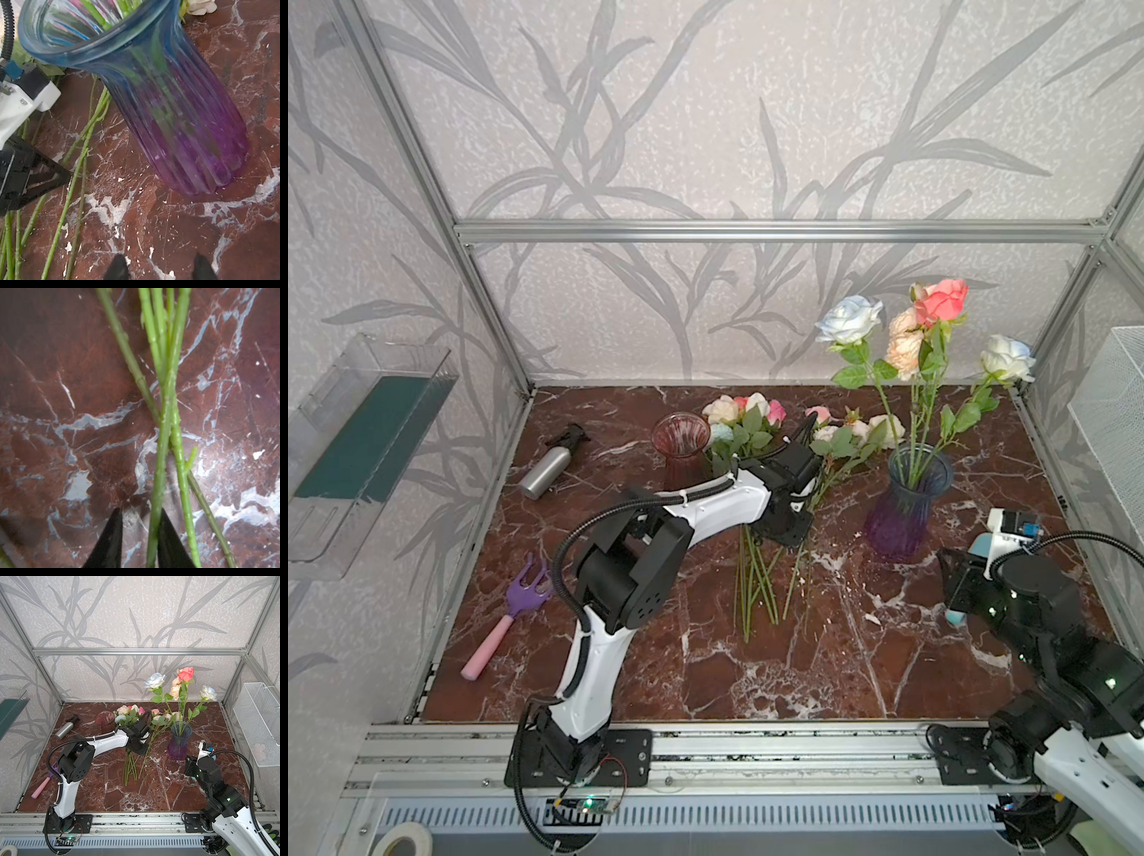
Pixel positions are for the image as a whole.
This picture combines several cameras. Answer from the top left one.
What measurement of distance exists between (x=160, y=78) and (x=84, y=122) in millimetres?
278

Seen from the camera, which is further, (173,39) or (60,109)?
(60,109)

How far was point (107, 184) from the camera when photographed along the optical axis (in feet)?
1.165

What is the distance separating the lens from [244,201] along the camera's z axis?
0.272 m

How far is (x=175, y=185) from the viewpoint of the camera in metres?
0.273

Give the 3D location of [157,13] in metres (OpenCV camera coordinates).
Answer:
(0.007, -0.051, 0.113)

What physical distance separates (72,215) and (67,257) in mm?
44

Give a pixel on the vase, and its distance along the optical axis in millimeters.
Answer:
(156,78), 158 millimeters

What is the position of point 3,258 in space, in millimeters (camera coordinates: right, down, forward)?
(-177, 143, 382)

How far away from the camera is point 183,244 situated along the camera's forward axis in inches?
11.17

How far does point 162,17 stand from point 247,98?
22.9 centimetres

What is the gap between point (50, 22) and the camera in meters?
0.160

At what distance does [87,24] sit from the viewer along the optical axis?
0.174 meters

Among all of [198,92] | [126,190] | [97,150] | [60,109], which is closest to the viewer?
[198,92]

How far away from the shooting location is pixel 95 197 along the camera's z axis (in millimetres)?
356

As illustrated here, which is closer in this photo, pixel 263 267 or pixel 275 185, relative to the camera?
pixel 263 267

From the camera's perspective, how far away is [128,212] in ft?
1.069

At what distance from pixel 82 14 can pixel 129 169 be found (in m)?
0.211
